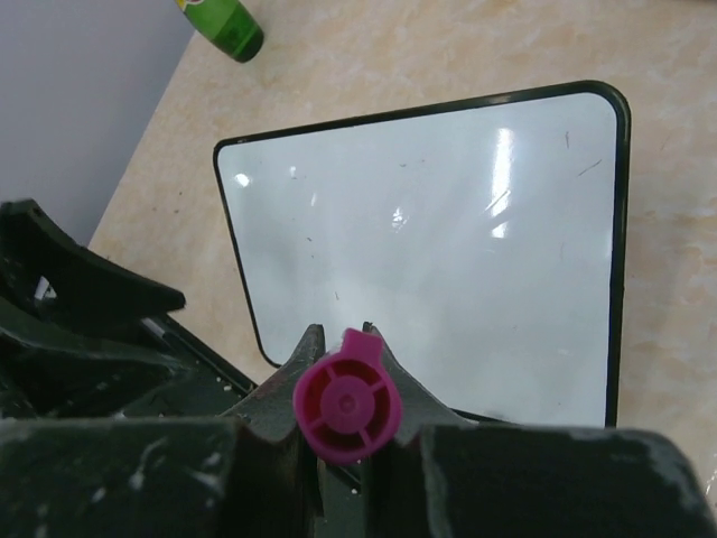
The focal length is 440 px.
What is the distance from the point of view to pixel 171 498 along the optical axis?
3.1cm

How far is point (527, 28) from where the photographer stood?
0.403 meters

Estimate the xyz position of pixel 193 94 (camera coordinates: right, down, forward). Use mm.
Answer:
(-265, -285, 698)

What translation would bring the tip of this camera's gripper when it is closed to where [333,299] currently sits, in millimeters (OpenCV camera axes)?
(-16, 1, 194)

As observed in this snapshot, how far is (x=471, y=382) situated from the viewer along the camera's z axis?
299 millimetres

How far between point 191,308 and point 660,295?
48.6 centimetres

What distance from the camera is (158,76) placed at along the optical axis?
2.585 ft

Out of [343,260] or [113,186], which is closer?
[343,260]

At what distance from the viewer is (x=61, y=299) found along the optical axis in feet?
0.966

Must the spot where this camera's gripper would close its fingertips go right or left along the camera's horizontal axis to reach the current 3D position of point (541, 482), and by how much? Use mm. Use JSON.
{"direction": "right", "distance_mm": 17}

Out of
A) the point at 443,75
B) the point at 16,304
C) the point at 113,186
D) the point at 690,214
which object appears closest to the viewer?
the point at 16,304

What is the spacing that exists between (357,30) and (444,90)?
17.0 cm

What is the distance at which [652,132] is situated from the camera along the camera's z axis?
1.053 ft

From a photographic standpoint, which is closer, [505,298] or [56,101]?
[505,298]

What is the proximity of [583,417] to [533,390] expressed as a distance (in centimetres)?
3.1

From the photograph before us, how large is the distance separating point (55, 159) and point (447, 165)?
727mm

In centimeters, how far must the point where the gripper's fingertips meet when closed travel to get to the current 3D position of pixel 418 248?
14.5

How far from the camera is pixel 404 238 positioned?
0.940ft

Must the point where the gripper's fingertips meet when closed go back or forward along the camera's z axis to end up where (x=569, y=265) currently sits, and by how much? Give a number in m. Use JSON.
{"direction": "forward", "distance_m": 0.086}

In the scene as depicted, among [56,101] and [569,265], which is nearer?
[569,265]

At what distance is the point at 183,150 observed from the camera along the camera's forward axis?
2.184 feet

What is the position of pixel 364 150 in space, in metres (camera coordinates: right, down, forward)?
(0.004, -0.078, 0.280)

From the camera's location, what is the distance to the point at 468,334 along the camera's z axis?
11.24 inches

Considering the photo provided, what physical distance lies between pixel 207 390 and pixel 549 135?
0.424 metres

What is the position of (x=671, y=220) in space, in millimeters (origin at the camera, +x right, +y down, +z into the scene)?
(216, -36, 299)

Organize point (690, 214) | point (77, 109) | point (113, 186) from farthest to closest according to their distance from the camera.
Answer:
point (113, 186)
point (77, 109)
point (690, 214)

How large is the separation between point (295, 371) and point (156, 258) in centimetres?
58.9
